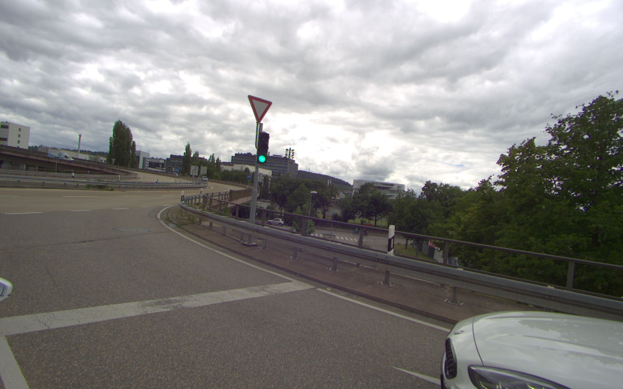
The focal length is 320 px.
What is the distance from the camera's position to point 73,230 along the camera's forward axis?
892 cm

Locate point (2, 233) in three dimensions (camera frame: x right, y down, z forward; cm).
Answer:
(-711, 68, 733)

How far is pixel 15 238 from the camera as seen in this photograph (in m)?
7.01

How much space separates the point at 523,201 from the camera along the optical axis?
1553cm

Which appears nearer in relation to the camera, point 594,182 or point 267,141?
point 267,141

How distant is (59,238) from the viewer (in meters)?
7.61

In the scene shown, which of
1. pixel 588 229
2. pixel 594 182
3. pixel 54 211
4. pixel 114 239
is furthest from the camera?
pixel 594 182

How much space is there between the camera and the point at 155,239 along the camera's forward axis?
30.0ft

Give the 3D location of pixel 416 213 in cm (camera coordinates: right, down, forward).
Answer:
(1696, 159, 5256)

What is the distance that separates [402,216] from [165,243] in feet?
182

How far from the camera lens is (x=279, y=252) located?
349 inches

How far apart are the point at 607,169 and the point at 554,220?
3.14 meters

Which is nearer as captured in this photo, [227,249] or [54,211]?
[227,249]

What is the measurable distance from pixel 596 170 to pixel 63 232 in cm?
2037

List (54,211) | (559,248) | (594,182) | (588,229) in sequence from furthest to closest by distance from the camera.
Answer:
(559,248) → (594,182) → (588,229) → (54,211)

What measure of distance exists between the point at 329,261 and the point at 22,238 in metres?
7.02

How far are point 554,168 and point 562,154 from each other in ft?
2.41

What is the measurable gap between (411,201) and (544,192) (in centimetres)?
4402

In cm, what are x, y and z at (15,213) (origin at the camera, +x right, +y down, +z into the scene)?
(-1012, 34, 1090)

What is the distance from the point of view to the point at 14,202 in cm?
1421

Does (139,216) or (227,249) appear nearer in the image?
(227,249)

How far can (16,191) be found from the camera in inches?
779

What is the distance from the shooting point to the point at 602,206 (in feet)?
43.3
